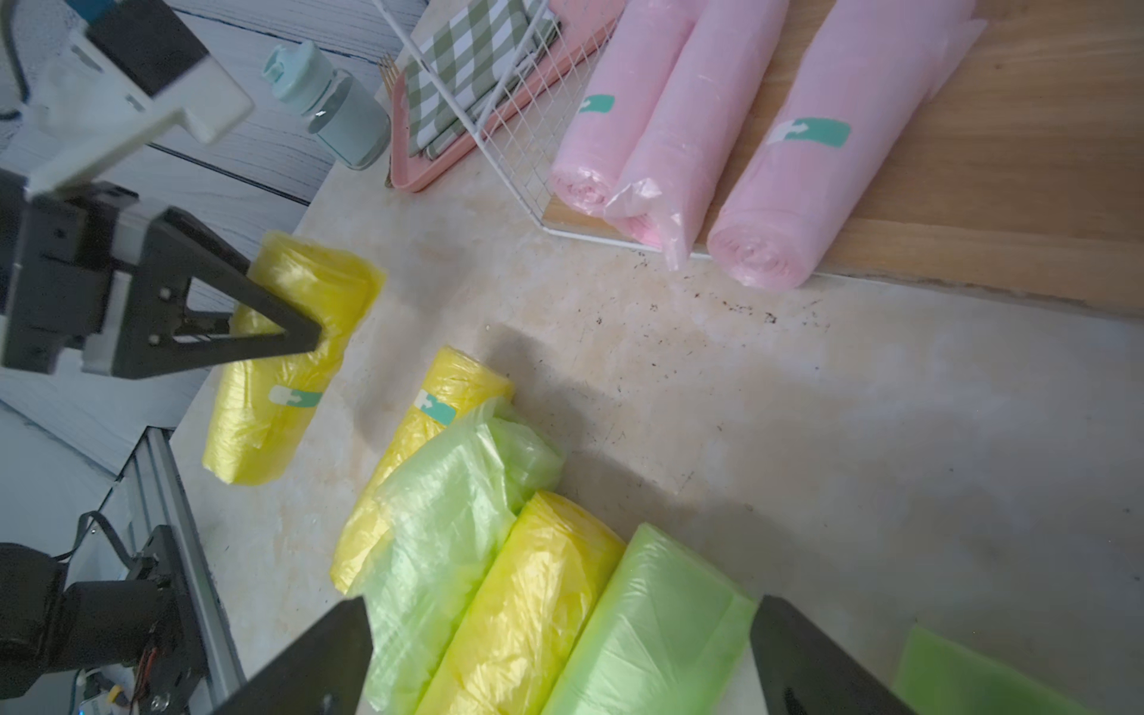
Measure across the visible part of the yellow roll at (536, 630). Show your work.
Real size ≈ 4.5 cm
Opposite edges: (474, 598), (572, 649)
Size in the image = √((572 − 474)² + (649 − 598)²) = 110 px
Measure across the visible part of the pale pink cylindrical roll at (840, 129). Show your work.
Real size ≈ 4.4 cm
Opposite edges: (789, 93), (883, 159)
Size in the image = √((883 − 789)² + (159 − 93)²) = 115 px
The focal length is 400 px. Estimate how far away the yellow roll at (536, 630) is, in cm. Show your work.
Distance from the camera = focal length × real size / size in the image = 400 × 4.5 / 110 = 16.4 cm
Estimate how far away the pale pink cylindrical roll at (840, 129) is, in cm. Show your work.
Distance from the camera = focal length × real size / size in the image = 400 × 4.4 / 115 = 15.3 cm
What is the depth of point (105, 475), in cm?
52.5
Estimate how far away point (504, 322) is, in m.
0.282
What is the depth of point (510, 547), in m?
0.169
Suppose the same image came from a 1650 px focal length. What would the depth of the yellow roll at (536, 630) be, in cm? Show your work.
Distance from the camera = focal length × real size / size in the image = 1650 × 4.5 / 110 = 67.5 cm
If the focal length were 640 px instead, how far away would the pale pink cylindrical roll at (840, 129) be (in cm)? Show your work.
Distance from the camera = focal length × real size / size in the image = 640 × 4.4 / 115 = 24.5 cm
